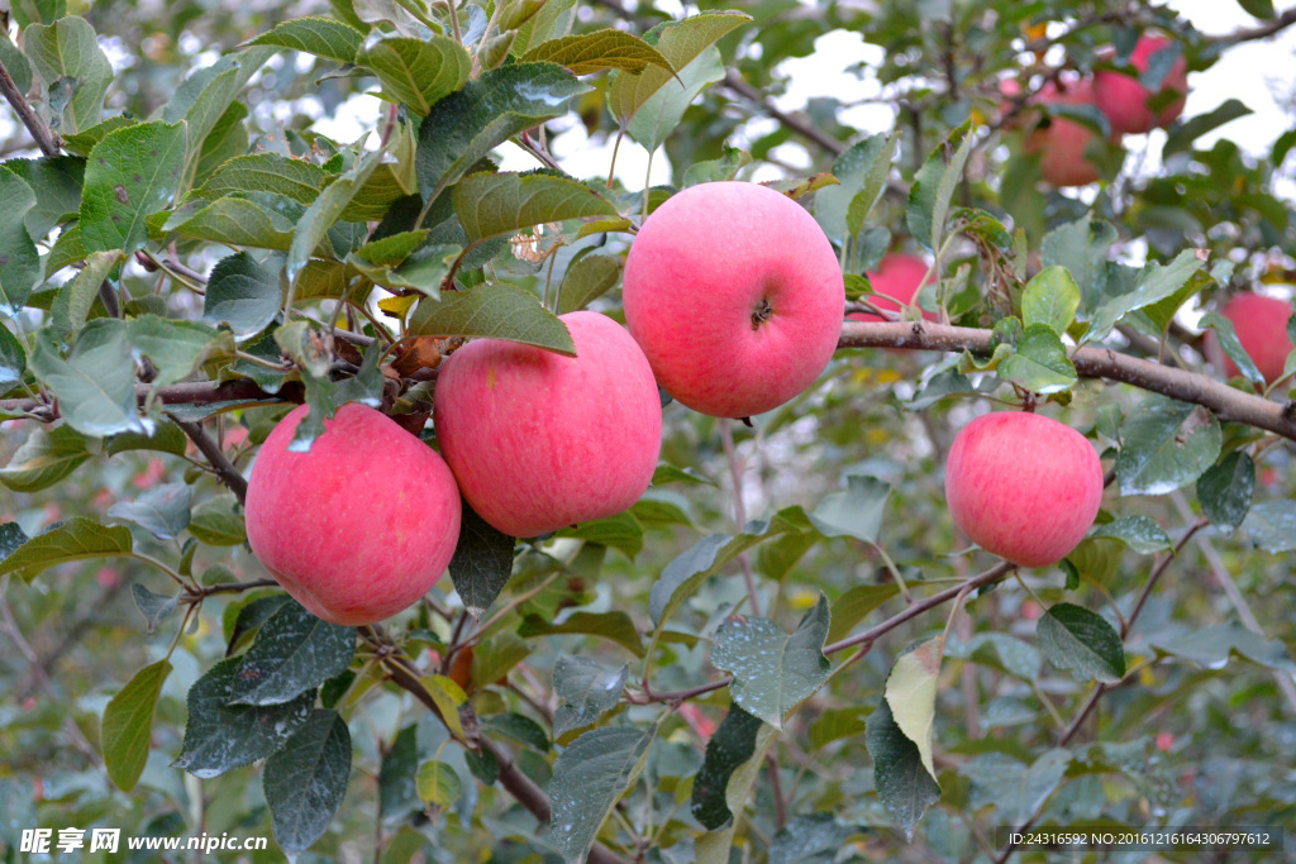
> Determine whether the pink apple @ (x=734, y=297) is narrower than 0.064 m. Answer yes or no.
no
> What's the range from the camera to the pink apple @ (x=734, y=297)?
0.439 m
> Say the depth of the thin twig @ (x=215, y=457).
0.505 m
